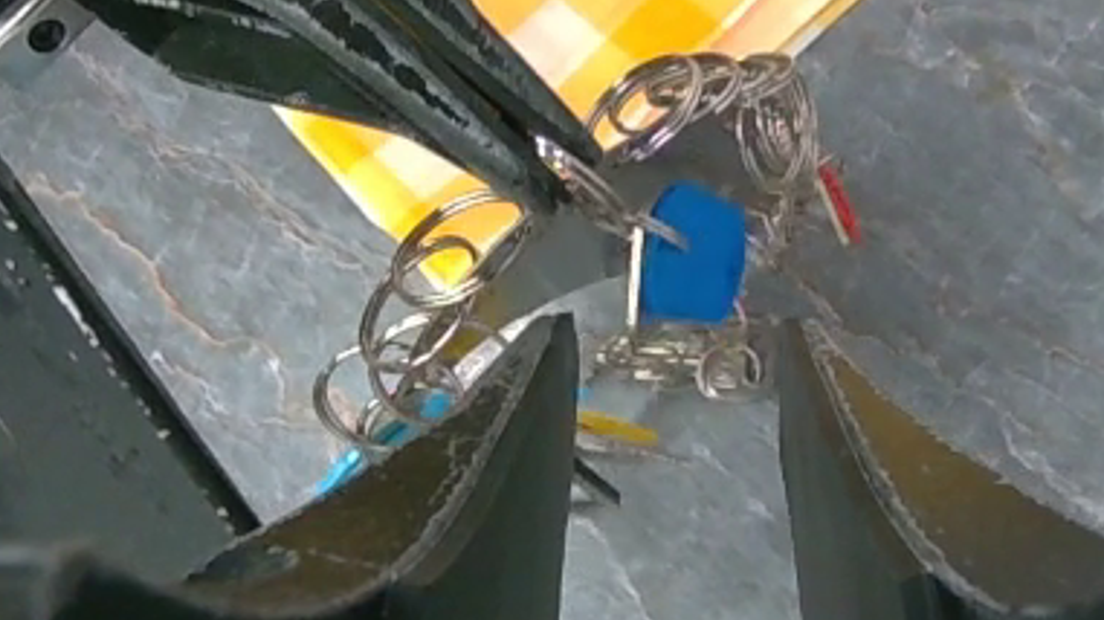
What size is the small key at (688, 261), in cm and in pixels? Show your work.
Real size ≈ 2.2 cm
Edges: (688, 183), (688, 323)
Size in the image = 323 − 183 = 140 px
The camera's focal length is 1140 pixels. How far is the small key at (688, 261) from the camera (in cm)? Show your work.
Distance from the camera = focal length × real size ÷ size in the image = 1140 × 2.2 ÷ 140 = 17.9 cm
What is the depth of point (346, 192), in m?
0.36
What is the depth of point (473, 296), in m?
0.17
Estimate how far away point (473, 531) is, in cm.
8.0
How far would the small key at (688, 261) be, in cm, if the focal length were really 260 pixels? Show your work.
Distance from the camera = focal length × real size ÷ size in the image = 260 × 2.2 ÷ 140 = 4.1 cm
